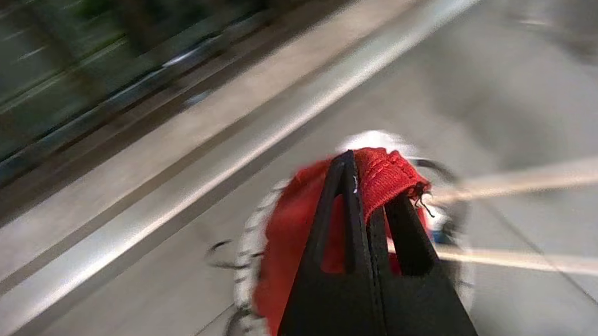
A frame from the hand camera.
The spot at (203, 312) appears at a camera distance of 35.2 inches.
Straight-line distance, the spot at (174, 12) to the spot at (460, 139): 31.8 inches.
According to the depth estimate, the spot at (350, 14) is 35.4 inches from the camera.
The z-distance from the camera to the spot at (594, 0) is 45.9 inches.
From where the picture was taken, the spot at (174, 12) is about 28.0 inches away.
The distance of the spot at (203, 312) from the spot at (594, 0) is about 60.1 inches.
